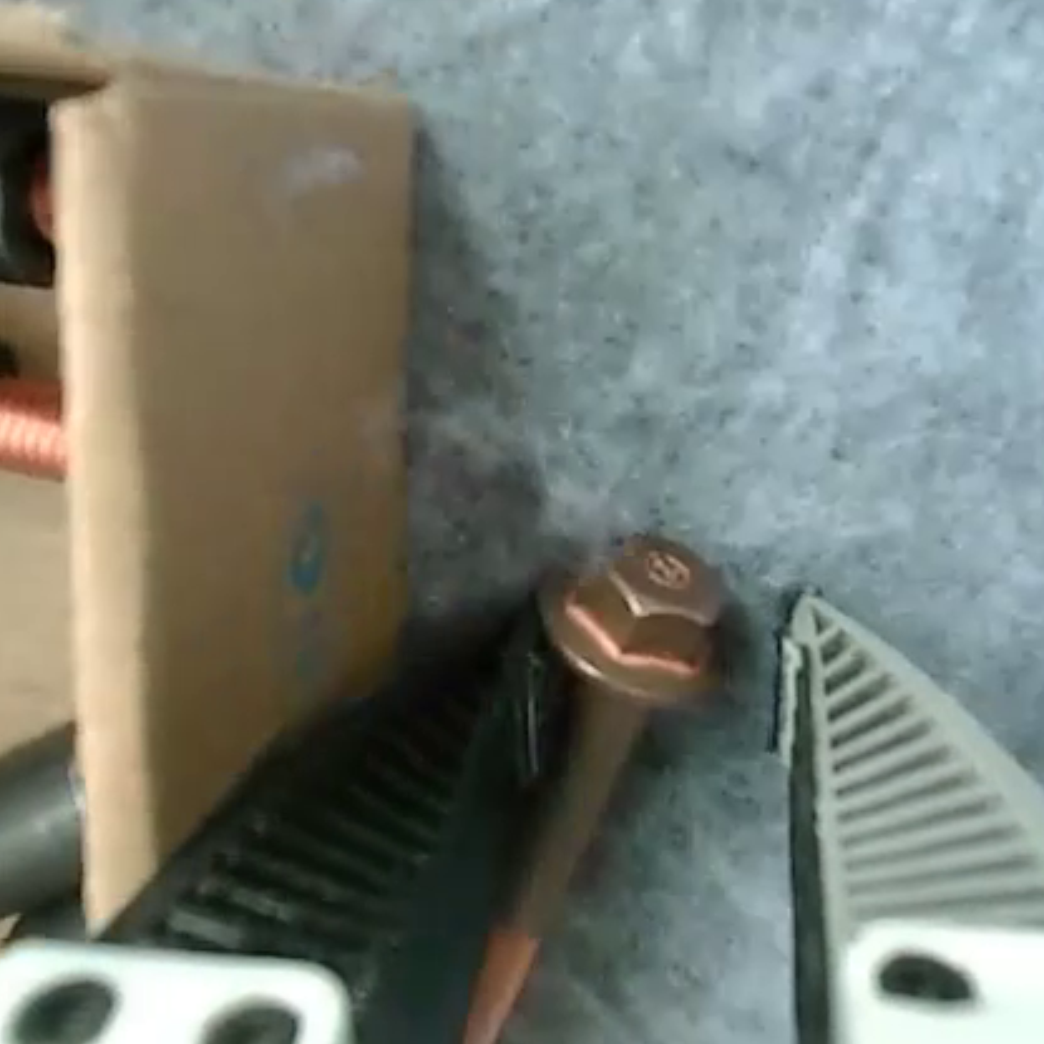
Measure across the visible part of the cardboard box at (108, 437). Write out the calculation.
True size ≈ 6.0 cm
Opposite edges: (108, 51), (108, 916)
Size in the image = 916 - 51 = 865 px
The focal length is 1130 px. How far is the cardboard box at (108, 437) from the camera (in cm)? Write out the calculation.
Distance from the camera = focal length * true size / size in the image = 1130 * 6.0 / 865 = 7.8 cm
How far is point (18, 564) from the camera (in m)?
0.140
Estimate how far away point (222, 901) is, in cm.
8.2
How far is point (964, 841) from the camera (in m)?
0.089
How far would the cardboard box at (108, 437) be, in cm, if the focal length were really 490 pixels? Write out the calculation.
Distance from the camera = focal length * true size / size in the image = 490 * 6.0 / 865 = 3.4 cm
